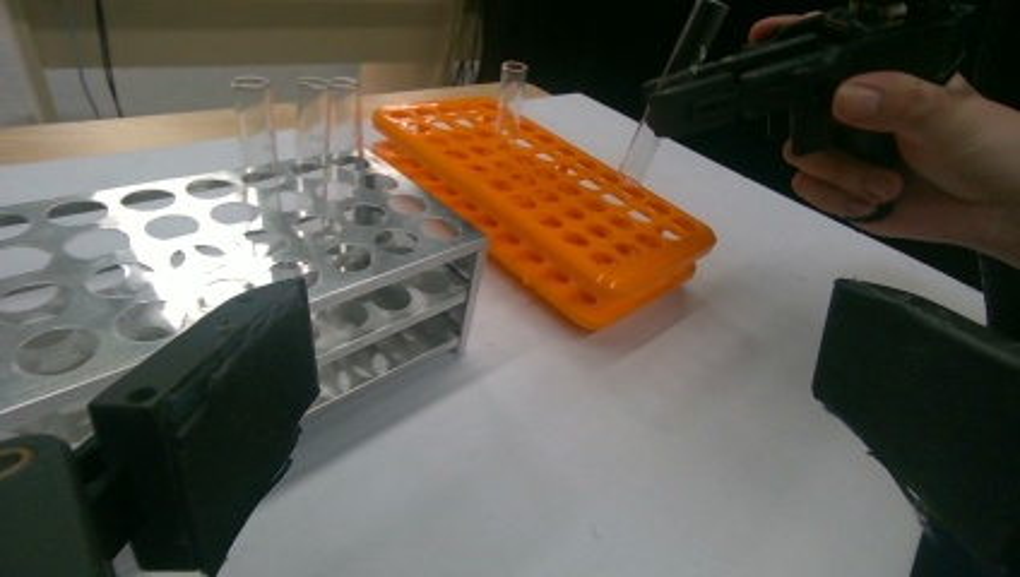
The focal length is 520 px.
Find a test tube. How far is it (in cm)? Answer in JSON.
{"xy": [253, 90], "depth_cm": 21.5}
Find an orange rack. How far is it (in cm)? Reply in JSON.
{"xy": [597, 244], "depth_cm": 30.5}
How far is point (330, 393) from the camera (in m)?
0.227
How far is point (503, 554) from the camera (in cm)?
20.2
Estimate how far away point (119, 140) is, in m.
0.411
